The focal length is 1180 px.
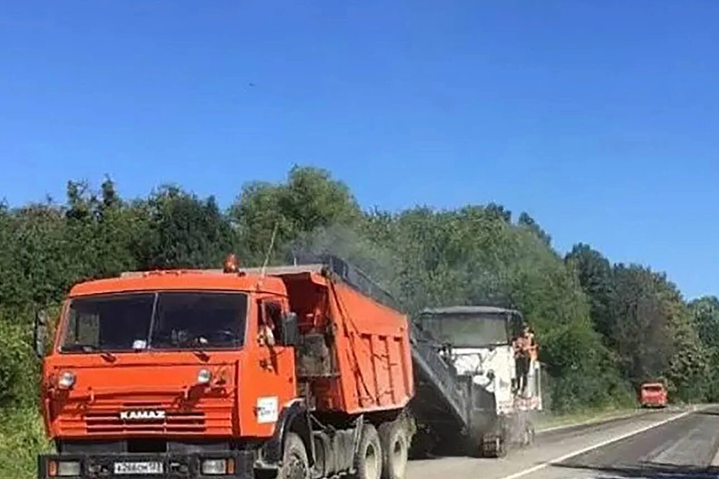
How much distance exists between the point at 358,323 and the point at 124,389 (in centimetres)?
478

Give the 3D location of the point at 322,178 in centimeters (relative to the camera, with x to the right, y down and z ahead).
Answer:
(-231, -380, 7392)

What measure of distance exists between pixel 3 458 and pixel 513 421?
12.6 meters

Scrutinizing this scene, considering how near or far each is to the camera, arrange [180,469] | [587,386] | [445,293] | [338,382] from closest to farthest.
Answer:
[180,469] < [338,382] < [445,293] < [587,386]

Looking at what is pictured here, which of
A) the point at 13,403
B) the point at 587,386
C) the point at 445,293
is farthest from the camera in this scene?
the point at 587,386

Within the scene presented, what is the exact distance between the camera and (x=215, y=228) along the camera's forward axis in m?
58.0

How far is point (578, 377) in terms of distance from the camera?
78.5 m

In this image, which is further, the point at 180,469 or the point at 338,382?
the point at 338,382

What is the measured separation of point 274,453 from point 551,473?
1023cm

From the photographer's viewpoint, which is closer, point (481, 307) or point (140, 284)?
point (140, 284)

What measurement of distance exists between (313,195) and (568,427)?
1135 inches

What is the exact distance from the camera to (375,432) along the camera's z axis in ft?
58.1

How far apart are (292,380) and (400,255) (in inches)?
2264

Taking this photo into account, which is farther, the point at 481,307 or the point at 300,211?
the point at 300,211

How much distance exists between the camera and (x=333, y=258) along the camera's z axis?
1681 cm

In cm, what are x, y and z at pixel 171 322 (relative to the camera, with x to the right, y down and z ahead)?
(-212, 94, 1336)

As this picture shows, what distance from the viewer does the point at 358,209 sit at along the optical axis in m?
76.5

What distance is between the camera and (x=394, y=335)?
19.7 m

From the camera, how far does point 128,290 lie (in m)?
13.7

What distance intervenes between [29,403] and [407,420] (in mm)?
10785

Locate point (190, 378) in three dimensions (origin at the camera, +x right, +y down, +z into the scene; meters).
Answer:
(-1.85, 1.53, 12.92)

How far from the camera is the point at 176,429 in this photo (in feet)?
42.4

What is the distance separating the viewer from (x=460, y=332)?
28621 millimetres
